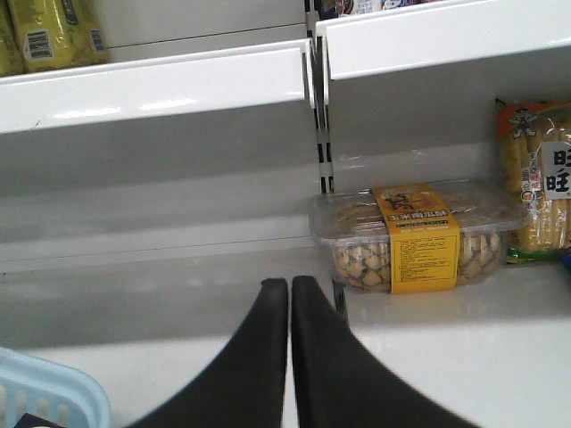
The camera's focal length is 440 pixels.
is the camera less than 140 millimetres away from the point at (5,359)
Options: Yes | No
No
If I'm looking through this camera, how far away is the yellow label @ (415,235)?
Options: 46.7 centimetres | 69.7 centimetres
46.7 centimetres
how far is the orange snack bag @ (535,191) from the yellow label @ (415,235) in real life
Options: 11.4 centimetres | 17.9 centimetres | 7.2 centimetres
17.9 centimetres
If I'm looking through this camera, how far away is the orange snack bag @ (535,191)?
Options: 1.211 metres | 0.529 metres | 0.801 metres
0.529 metres
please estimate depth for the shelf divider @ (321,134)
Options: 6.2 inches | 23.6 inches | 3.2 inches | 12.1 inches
23.6 inches
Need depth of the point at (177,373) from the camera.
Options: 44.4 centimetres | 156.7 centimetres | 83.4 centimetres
44.4 centimetres
